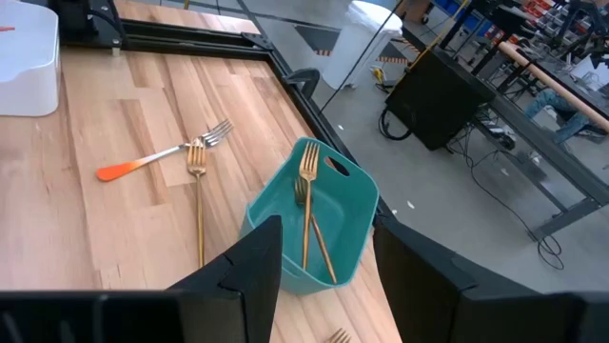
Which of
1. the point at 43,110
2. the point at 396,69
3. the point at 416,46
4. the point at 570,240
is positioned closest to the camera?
the point at 43,110

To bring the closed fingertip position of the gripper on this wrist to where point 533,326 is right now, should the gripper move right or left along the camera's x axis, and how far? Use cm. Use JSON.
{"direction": "right", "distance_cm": 2.3}

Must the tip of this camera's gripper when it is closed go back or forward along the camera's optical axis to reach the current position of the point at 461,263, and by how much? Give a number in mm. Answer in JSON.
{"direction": "back", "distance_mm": 39}

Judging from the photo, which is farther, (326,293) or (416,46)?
(416,46)

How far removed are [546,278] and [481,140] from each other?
1343 millimetres

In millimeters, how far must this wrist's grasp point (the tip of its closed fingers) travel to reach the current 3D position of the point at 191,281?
58

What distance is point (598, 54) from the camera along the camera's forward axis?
2243mm

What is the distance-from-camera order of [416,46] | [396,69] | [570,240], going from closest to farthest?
[570,240], [396,69], [416,46]

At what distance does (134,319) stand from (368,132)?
2383 mm

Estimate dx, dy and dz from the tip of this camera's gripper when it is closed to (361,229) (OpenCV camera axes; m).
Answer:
(0.070, 0.058, 0.315)

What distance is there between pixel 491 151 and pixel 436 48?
124.7 cm

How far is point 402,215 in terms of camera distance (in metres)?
1.898

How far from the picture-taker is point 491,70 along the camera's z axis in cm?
251.0

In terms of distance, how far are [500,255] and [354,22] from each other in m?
1.887

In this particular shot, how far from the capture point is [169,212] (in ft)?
1.282

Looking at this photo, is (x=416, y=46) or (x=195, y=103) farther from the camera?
(x=416, y=46)

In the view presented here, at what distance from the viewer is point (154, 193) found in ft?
1.306

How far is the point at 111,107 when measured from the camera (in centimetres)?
45.7

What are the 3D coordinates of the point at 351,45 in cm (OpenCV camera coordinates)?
(36.7, -95.4, 228.9)

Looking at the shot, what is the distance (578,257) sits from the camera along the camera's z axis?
2.433 m

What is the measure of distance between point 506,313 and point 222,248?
1.226 feet

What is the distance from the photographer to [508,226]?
7.560 ft

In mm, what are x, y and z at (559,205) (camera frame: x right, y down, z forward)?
(1991, 245, 2367)

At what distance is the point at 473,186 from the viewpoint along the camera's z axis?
2464mm

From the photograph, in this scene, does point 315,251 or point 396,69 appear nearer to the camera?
point 315,251

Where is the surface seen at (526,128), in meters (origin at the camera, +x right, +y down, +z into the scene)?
(1.655, -0.335, 2.253)

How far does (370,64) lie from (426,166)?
107.2 cm
